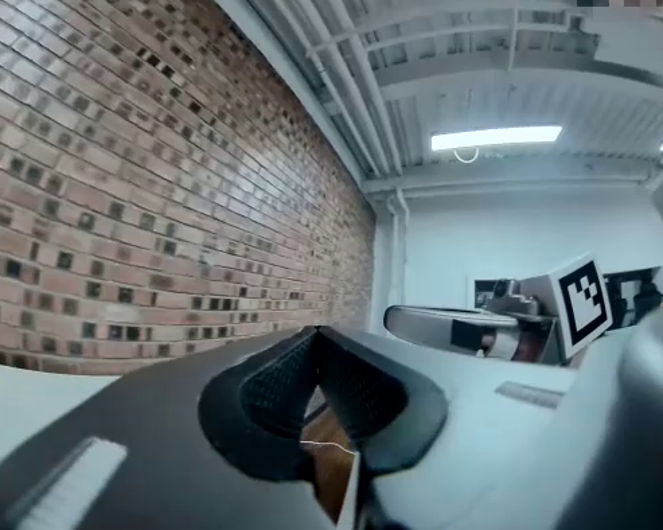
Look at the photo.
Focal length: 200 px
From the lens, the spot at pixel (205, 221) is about 69.1 centimeters away.
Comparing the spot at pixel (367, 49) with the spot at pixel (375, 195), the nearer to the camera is the spot at pixel (367, 49).
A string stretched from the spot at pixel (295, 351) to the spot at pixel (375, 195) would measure 278.5 centimeters.
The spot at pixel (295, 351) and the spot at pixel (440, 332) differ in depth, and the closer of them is the spot at pixel (295, 351).
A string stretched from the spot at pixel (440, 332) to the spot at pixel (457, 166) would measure 277.3 centimeters.
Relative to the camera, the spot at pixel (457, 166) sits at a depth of 213.0 centimeters.
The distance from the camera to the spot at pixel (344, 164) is 194.4 centimeters.
